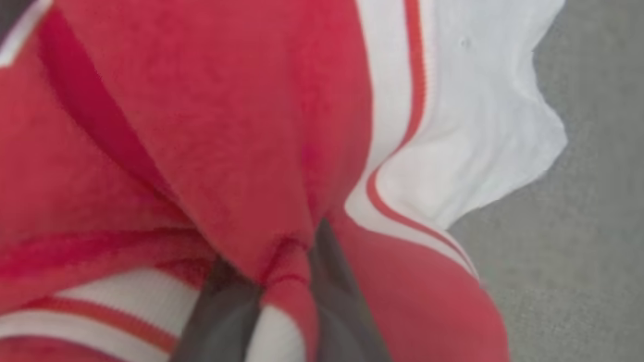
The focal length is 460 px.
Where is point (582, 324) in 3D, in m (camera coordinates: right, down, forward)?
(0.116, 0.064, 0.204)

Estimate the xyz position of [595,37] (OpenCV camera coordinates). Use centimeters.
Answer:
(13.5, -7.1, 22.9)

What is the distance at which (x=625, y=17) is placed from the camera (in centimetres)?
23.7

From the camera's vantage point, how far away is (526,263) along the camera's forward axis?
0.664 feet

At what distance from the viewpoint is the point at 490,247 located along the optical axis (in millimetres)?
199

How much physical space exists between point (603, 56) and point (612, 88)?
0.055ft

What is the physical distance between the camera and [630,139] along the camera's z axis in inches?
8.85

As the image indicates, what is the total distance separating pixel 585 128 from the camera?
0.717ft

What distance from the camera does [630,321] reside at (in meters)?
0.210

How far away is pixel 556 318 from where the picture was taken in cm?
20.2

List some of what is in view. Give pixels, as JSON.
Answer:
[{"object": "garment", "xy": [227, 59]}]

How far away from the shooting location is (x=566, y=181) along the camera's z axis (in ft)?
0.697
